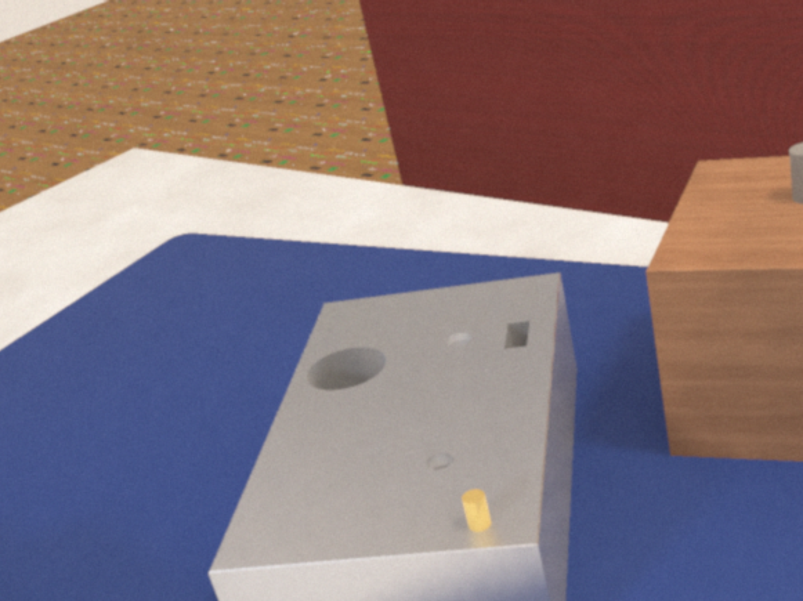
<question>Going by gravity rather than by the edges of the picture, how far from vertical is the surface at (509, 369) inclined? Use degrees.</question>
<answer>about 90 deg</answer>
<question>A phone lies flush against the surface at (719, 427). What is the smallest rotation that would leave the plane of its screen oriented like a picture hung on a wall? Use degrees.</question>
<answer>about 0 deg</answer>
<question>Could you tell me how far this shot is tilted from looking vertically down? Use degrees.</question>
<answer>about 64 deg</answer>
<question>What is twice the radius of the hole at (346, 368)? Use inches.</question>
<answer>about 1.2 inches</answer>
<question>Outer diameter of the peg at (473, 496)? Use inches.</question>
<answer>about 0.3 inches</answer>
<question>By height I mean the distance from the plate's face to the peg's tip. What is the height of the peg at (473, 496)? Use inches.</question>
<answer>about 0.4 inches</answer>
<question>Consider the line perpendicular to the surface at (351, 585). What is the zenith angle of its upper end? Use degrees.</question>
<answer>about 90 deg</answer>
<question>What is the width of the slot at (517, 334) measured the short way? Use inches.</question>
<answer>about 0.3 inches</answer>
